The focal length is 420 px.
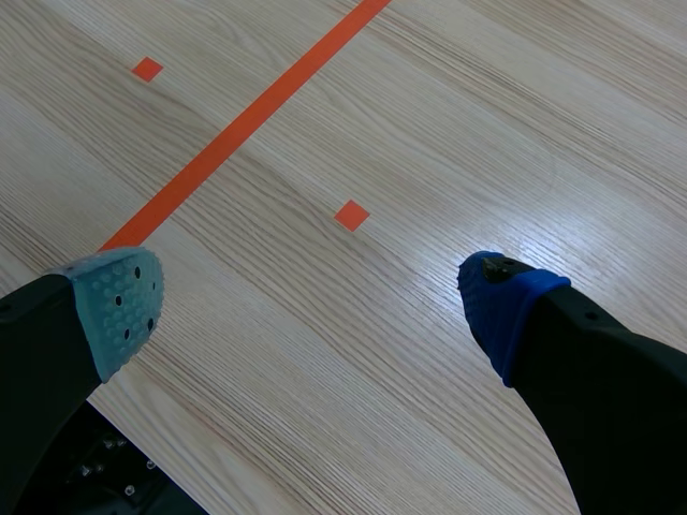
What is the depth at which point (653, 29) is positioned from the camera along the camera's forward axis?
40.6cm

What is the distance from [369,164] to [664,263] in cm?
24.2

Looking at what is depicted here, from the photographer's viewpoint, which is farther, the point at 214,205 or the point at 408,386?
the point at 214,205

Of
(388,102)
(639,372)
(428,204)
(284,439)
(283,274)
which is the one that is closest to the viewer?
(639,372)

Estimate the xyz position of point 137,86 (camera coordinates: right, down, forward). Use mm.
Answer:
(-180, -144, 353)

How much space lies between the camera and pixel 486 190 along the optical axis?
1.100 ft

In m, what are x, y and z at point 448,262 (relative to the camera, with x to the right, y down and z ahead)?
(0.073, 0.005, 0.313)

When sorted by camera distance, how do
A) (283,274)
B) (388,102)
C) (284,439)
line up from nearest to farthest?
(284,439) < (283,274) < (388,102)

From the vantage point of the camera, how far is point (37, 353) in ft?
0.25

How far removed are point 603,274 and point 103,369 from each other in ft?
1.09

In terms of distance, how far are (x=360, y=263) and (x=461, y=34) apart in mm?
248

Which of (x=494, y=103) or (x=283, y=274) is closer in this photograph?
(x=283, y=274)

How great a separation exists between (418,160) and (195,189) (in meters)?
0.18

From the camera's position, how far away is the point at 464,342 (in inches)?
11.52

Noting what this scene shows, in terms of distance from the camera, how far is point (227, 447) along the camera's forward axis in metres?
0.26

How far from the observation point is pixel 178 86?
35.5 cm

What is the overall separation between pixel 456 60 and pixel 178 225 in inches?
11.08

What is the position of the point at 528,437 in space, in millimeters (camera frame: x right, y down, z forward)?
(117, 120, 273)

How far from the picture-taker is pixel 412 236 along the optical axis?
1.044 feet

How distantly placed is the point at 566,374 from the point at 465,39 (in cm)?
38.8

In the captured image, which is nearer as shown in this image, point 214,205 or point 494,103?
point 214,205

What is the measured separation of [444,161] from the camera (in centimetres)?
34.3

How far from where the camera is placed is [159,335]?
284 millimetres
